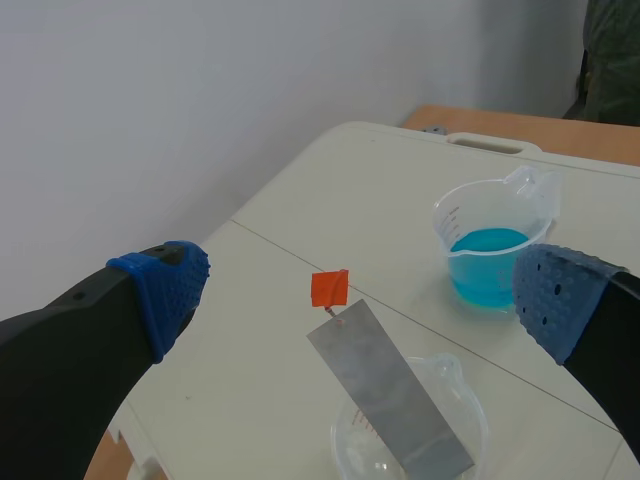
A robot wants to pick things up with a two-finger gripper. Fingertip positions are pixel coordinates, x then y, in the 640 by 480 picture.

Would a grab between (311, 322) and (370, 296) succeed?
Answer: Yes

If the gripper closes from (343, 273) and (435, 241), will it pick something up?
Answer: No

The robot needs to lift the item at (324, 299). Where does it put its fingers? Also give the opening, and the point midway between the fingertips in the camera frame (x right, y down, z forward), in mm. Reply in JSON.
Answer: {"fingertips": [[330, 345], [350, 275]], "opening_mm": 49, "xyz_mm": [10, 37, 238]}

